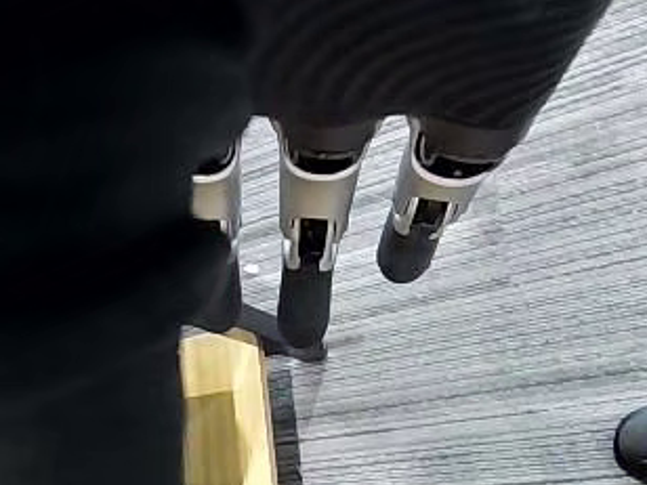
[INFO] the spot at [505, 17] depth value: 72 mm
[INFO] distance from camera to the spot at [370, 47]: 73 mm
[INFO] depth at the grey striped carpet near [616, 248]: 552 mm
